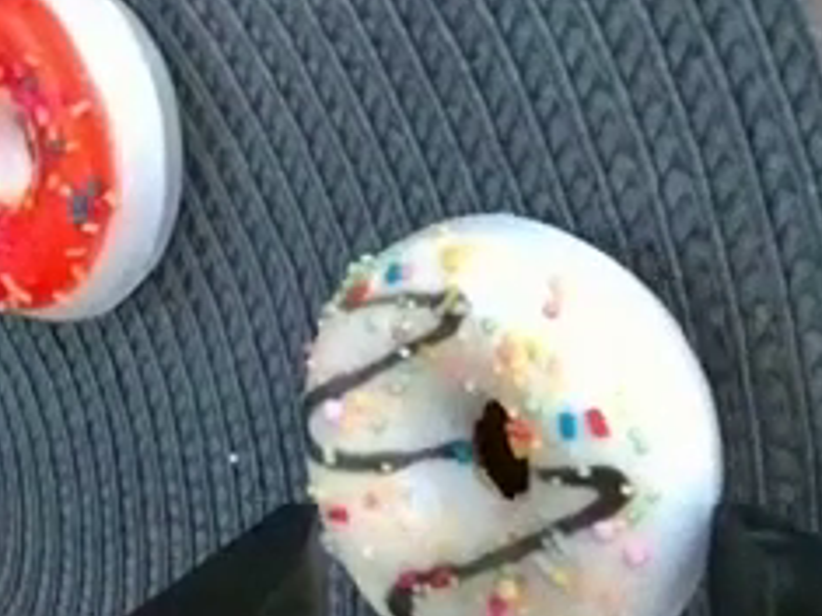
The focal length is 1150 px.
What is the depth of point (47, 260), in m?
0.15
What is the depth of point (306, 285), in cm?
14.9
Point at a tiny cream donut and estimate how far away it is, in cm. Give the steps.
Location: (515, 432)
Edge pixels: (311, 459), (720, 439)
Span in pixels = √((720 - 311)² + (459 - 439)²) = 409 px
True span ≈ 4.0 cm
Distance from the camera = focal length × true span / span in pixels = 1150 × 4.0 / 409 = 11.2 cm
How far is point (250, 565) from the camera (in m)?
0.09
